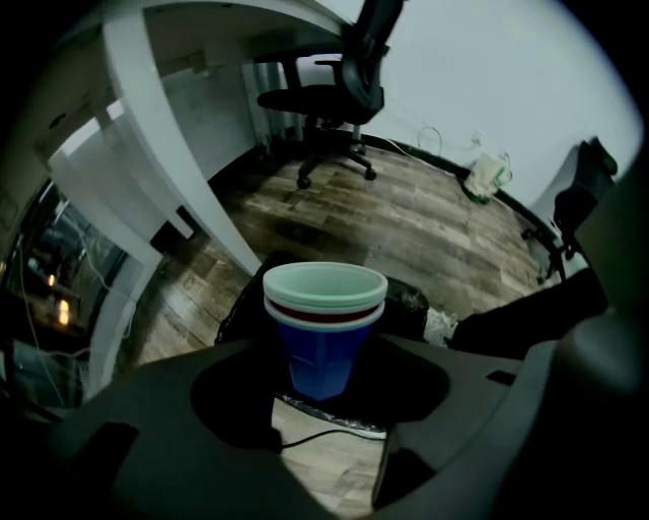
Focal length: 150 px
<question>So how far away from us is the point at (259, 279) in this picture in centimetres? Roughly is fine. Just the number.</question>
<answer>23</answer>
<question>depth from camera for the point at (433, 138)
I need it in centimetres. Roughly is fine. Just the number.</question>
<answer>83</answer>
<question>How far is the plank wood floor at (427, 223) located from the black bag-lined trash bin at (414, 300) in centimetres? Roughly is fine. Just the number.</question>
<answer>66</answer>
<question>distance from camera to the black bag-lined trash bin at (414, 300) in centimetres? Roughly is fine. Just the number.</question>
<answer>20</answer>
